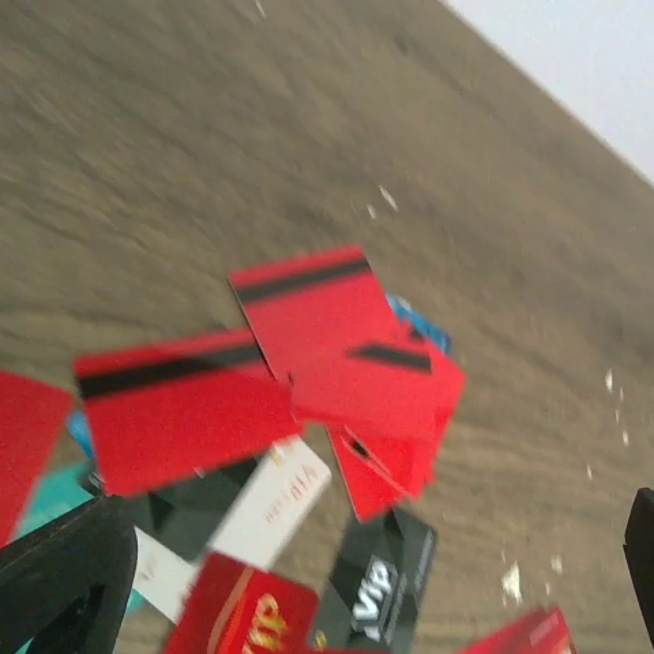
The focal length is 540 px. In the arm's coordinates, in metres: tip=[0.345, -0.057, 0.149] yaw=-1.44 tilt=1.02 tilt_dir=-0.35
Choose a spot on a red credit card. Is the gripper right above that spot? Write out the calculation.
Red credit card: at (0, 418)
Where the gripper would land: (159, 550)
Offset right in the picture ≈ -0.059 m
Offset up in the picture ≈ 0.040 m
Picture right, in the arm's axes = (cos(yaw), sin(yaw)) = (cos(-1.44), sin(-1.44)) = (0.130, -0.991)
Picture up, in the arm's axes = (-sin(yaw), cos(yaw)) = (0.991, 0.130)
Move = offset right × picture right + offset up × picture up = -0.059 × (0.130, -0.991) + 0.040 × (0.991, 0.130) = (0.032, 0.064) m
New position = tip + move = (0.345, -0.057) + (0.032, 0.064) = (0.377, 0.007) m
Distance to move = √(0.032² + 0.064²) = 0.072 m
Lined up (within 0.02 m)? 0.072 ≥ 0.02, so no
